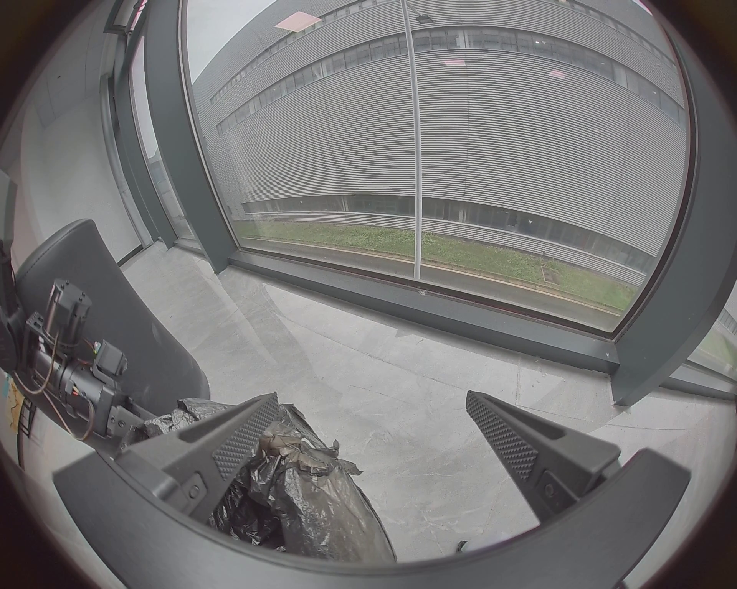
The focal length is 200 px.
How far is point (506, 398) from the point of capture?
28.0 cm

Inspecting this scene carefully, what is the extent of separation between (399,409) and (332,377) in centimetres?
14.3

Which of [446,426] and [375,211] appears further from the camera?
[375,211]

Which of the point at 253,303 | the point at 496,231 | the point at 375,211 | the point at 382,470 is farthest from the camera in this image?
the point at 253,303

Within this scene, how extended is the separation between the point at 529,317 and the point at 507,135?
1.121ft

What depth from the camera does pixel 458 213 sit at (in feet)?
1.116

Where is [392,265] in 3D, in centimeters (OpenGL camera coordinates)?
(6.1, 7.6, -49.1)

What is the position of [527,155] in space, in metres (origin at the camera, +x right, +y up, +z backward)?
(0.251, 0.222, -0.217)

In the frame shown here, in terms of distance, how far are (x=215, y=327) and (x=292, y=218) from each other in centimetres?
40.6

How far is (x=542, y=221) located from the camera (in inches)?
10.41

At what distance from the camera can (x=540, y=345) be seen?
11.89 inches

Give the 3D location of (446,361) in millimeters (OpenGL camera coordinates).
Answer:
(153, -126, -359)

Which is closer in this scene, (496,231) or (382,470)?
(382,470)

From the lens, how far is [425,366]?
359 mm

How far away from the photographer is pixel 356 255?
529 millimetres

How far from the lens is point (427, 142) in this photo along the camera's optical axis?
0.285 meters

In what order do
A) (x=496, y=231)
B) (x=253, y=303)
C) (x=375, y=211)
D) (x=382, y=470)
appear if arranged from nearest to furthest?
(x=382, y=470) < (x=496, y=231) < (x=375, y=211) < (x=253, y=303)

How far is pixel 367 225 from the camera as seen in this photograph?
45.5 cm

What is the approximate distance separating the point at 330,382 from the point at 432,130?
1.627 feet

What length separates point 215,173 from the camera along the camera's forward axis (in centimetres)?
57.3

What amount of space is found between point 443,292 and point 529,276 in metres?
0.189

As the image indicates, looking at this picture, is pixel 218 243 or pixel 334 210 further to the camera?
pixel 218 243

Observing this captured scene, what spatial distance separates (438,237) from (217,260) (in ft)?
2.923
